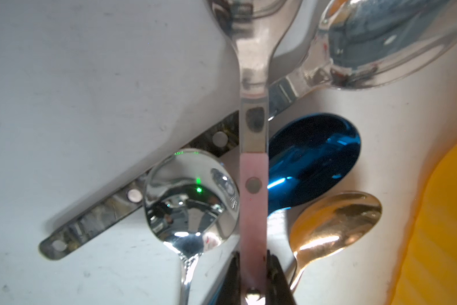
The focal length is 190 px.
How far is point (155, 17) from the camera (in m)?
0.076
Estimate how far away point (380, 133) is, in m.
0.097
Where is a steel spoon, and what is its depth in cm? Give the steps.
Position in the image: (335, 221)
Edges: (306, 208), (339, 251)
Size in pixels = sqrt((339 - 306)^2 + (251 - 208)^2) = 54 px
Actual size ≈ 2.7 cm
Depth = focal length * actual size / size in pixels = 190 * 2.7 / 54 = 9.5 cm
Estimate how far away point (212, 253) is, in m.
0.112
